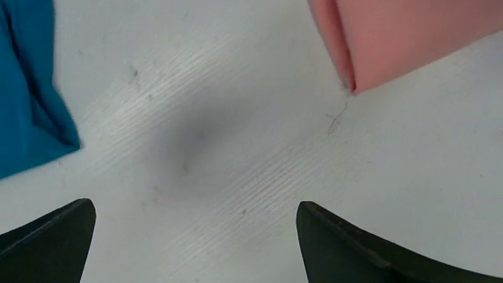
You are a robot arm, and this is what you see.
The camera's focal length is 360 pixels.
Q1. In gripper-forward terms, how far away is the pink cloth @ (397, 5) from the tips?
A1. approximately 17.0 cm

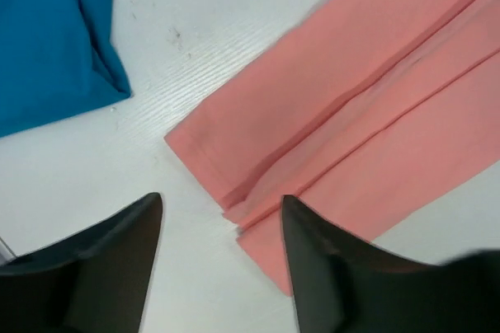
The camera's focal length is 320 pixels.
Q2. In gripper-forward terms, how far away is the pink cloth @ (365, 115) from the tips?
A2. approximately 15.4 cm

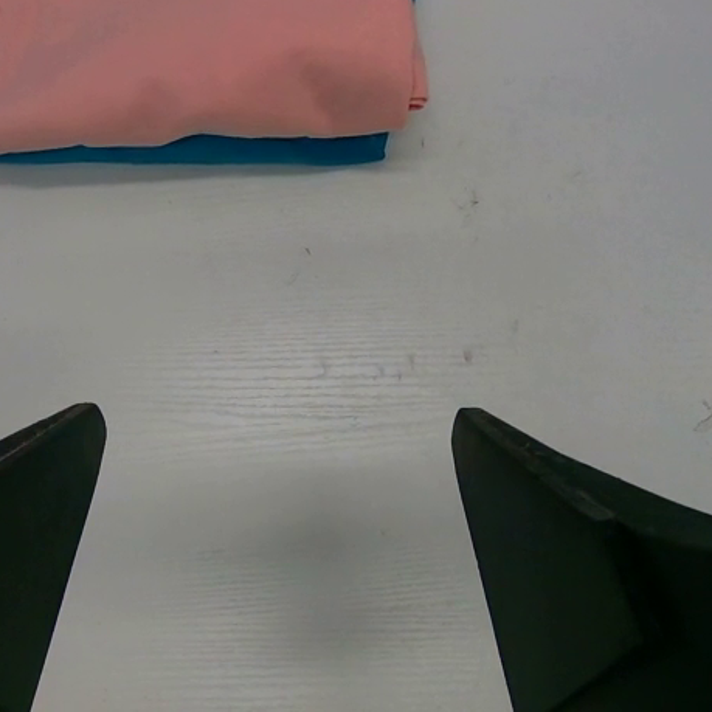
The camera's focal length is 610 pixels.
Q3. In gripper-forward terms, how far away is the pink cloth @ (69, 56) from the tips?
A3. approximately 21.0 cm

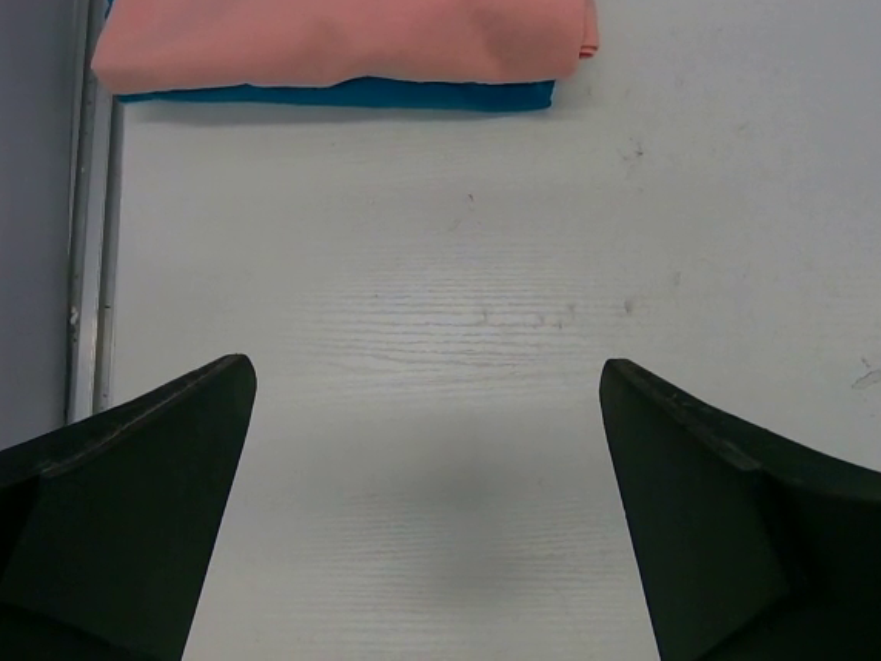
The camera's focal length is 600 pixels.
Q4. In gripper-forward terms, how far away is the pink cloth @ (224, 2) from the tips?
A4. approximately 20.9 cm

